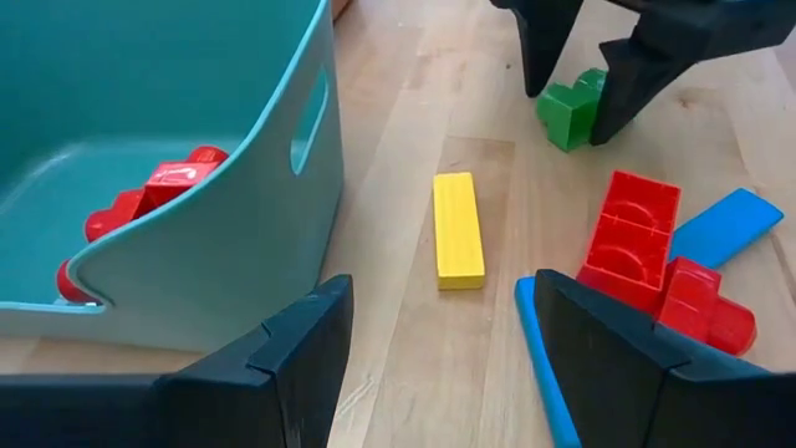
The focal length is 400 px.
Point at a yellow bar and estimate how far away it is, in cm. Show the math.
Position in the image: (460, 250)
Edges: (436, 232), (479, 229)
Apparent span = sqrt((479 - 436)^2 + (232 - 229)^2) = 43 px
True span: about 2.3 cm
Depth = focal length * true span / apparent span = 400 * 2.3 / 43 = 21.4 cm
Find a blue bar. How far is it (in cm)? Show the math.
Position in the image: (741, 217)
Edges: (706, 209), (738, 252)
Apparent span = sqrt((738 - 706)^2 + (252 - 209)^2) = 54 px
True span: about 2.6 cm
Depth = focal length * true span / apparent span = 400 * 2.6 / 54 = 19.3 cm
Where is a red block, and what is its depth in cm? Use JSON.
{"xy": [623, 268], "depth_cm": 17.6}
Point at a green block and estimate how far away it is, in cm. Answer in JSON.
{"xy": [567, 103], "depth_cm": 24.7}
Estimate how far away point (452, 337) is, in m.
0.197
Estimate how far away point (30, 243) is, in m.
0.255
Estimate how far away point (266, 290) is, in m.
0.160
